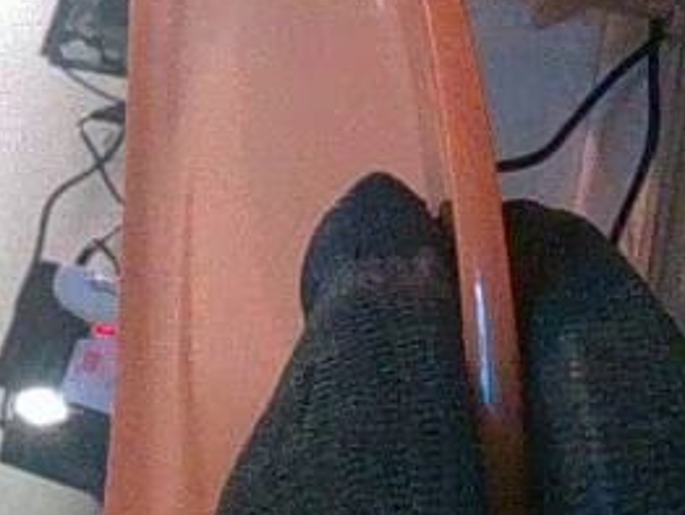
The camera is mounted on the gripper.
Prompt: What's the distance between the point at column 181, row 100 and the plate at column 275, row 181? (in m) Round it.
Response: 0.07 meters.

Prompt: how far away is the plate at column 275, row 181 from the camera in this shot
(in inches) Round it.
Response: 8 inches.

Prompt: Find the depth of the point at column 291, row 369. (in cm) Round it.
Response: 8 centimeters.

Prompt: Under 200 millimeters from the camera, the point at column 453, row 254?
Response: Yes.

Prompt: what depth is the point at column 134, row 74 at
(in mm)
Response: 269 millimeters.

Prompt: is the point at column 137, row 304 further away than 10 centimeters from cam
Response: Yes.

